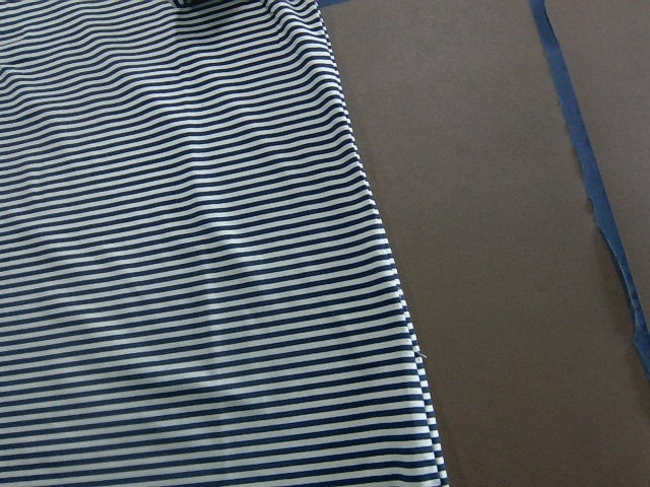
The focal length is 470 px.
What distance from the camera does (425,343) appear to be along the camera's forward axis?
0.864ft

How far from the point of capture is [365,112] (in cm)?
30.5

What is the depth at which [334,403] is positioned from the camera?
0.259m

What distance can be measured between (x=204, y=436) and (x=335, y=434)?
0.245 feet

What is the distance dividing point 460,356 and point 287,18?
0.806 feet

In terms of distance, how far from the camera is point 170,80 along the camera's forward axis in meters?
0.330

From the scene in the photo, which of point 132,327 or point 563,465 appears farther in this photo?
point 132,327

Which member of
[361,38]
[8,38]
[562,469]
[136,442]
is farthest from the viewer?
[8,38]

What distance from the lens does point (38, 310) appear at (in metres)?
0.301

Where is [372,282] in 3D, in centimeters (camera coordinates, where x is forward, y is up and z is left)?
(27.1, -2.3, -2.6)

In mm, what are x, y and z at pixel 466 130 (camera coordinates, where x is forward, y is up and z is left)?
(290, 69, -87)

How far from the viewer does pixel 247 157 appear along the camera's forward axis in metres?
0.307

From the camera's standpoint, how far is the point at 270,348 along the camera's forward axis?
0.273 meters

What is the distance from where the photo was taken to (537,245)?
0.266 metres

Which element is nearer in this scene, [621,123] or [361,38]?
[621,123]

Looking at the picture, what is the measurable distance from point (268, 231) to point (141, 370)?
11.2 cm

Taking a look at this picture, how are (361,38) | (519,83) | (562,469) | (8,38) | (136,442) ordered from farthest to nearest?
(8,38) > (361,38) > (519,83) > (136,442) > (562,469)

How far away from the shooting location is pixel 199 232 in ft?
0.975

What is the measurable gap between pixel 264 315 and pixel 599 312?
0.186m

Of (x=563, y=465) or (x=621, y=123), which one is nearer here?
(x=563, y=465)

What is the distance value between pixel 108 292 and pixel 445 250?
0.210 m

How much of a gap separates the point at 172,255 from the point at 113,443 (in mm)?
115

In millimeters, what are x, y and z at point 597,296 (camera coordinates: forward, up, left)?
(255, -30, -147)
